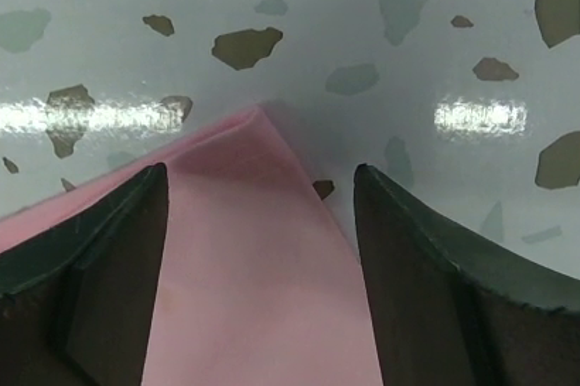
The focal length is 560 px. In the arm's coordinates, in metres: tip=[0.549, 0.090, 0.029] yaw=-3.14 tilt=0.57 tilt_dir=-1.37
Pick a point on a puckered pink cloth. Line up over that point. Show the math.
Puckered pink cloth: at (261, 357)
Going straight down, the gripper lands at: (264, 163)
Offset right in the picture ≈ -0.001 m
Offset up in the picture ≈ -0.070 m
Picture right, in the arm's axes = (cos(yaw), sin(yaw)) = (cos(-3.14), sin(-3.14)) = (-1.000, -0.002)
Picture up, in the arm's axes = (-sin(yaw), cos(yaw)) = (0.002, -1.000)
Move = offset right × picture right + offset up × picture up = -0.001 × (-1.000, -0.002) + (-0.070) × (0.002, -1.000) = (0.001, 0.070) m
Target = tip + move = (0.549, 0.090) + (0.001, 0.070) = (0.550, 0.160) m
Distance to move = √(0.001² + 0.070²) = 0.070 m
Lined up before the move (within 0.02 m)? 0.070 ≥ 0.02, so no
